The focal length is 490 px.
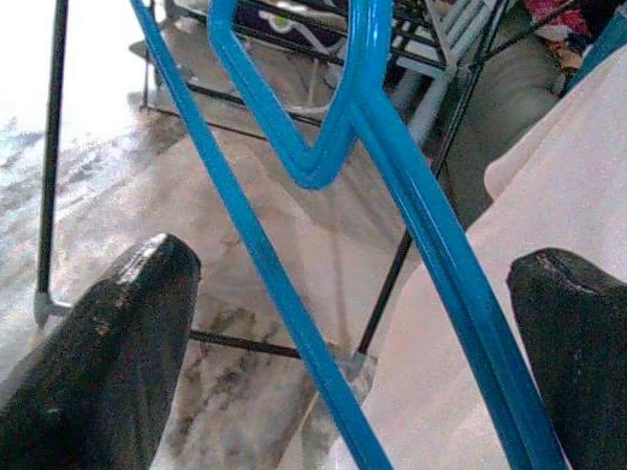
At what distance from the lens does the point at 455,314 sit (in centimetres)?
8.5

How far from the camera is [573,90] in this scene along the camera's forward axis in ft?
1.239

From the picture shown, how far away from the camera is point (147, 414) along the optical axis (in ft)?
0.246

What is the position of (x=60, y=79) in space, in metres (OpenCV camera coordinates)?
(-0.345, -0.212, 0.675)

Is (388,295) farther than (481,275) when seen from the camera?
Yes

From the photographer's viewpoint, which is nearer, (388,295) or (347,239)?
(388,295)

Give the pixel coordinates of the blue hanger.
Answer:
(409, 195)

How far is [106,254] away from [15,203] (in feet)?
0.676

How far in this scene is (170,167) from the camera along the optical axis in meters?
1.126

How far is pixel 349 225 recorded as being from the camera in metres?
1.156

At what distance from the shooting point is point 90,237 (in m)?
0.939

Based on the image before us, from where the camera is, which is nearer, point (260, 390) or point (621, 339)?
point (621, 339)

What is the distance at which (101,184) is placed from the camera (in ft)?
3.392

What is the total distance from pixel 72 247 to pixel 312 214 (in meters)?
0.507

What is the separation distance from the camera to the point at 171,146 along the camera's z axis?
46.26 inches

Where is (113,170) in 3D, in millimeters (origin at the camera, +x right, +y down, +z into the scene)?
(-434, -140, 1070)

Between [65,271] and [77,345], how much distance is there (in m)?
0.915

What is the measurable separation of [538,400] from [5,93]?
133.7cm
